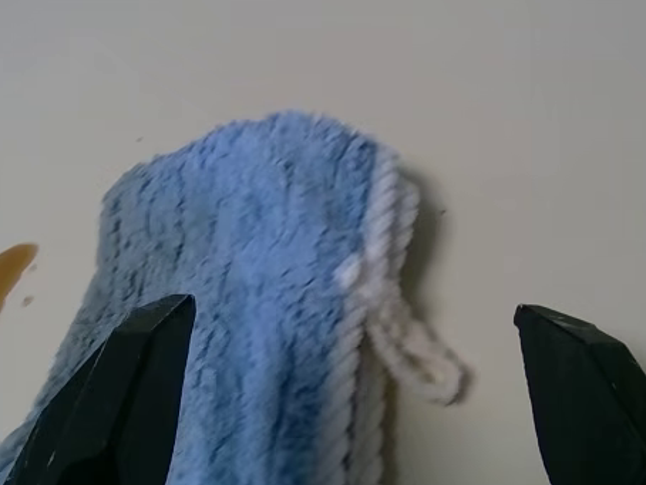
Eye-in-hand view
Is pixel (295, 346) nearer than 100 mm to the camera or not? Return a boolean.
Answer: false
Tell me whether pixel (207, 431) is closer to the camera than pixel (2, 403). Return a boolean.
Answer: true
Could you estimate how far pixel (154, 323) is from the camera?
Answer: approximately 103 mm
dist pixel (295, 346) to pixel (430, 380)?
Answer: approximately 41 mm
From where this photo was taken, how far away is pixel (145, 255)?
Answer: approximately 199 mm
